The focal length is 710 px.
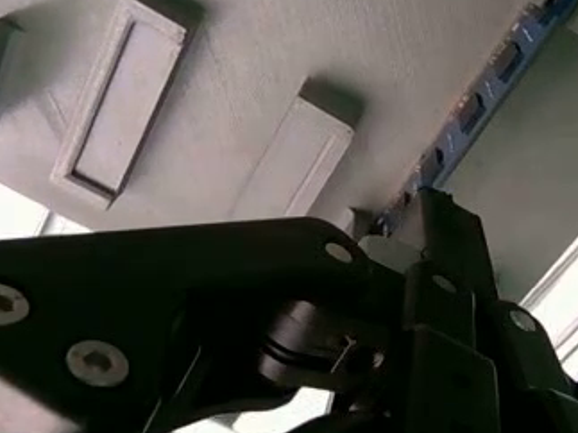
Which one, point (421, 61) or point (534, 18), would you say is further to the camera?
point (421, 61)

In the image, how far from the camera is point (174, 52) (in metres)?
0.185

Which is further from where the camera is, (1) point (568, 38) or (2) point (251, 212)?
(2) point (251, 212)

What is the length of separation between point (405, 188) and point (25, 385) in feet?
0.464

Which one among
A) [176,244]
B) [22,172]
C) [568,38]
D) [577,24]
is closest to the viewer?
[176,244]

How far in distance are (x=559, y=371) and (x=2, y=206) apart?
183mm

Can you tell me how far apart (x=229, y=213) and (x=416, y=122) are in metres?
0.059

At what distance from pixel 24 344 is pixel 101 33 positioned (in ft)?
0.448

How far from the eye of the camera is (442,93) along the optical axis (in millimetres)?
188

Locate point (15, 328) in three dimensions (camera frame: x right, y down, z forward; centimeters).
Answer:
(-2.8, 1.2, 7.7)

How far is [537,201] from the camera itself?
0.196 meters

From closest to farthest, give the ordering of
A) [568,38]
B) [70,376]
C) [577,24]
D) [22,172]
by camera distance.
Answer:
1. [70,376]
2. [577,24]
3. [568,38]
4. [22,172]

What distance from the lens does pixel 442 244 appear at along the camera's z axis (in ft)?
0.452

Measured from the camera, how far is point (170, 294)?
0.302 feet

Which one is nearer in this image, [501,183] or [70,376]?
[70,376]

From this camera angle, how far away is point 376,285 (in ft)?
0.390

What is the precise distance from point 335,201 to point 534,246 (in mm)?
60

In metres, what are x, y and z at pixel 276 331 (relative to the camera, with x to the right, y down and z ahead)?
(-0.002, 0.018, 0.109)

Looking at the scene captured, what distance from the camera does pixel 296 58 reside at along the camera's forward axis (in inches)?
7.48

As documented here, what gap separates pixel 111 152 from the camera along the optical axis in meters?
0.201

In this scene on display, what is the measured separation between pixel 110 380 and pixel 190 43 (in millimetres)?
133

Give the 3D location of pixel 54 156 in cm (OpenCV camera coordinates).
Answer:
(-6.6, -1.7, 21.5)

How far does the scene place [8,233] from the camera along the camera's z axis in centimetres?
23.9
